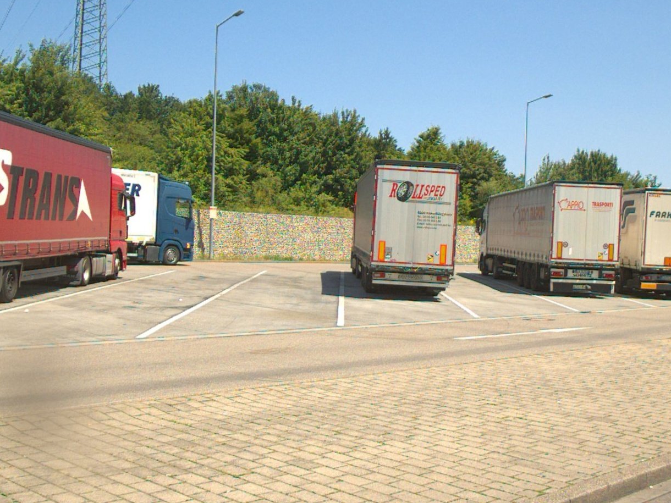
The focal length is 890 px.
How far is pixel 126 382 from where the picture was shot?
9.98 metres

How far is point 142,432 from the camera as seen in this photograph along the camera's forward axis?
22.1 ft

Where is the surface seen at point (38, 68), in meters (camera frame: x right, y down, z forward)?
(-14.87, -8.70, 44.91)

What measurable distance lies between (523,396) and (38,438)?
4669mm

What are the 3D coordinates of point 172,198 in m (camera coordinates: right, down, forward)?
(-7.52, -2.34, 41.26)

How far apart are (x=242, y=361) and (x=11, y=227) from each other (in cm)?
1015

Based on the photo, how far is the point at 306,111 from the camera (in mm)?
59510

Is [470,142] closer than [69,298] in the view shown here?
No

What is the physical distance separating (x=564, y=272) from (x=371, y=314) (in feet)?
41.8

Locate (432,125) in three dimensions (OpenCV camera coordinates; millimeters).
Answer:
(7679, -9561, 70293)

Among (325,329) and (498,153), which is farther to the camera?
(498,153)

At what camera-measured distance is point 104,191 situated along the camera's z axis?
27486 mm

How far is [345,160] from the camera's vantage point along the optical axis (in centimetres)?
5994

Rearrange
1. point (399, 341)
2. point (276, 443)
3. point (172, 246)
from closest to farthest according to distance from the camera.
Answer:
point (276, 443)
point (399, 341)
point (172, 246)

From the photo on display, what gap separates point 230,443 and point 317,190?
51.5 metres

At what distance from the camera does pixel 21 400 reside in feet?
28.4

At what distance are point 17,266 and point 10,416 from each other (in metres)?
14.8

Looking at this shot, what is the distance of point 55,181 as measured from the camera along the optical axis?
2299 centimetres

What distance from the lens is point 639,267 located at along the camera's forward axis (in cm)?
3312

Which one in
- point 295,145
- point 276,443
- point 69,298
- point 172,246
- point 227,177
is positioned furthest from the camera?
point 295,145

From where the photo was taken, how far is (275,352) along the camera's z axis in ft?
43.8

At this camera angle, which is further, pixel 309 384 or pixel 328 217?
pixel 328 217

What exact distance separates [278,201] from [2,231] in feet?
119
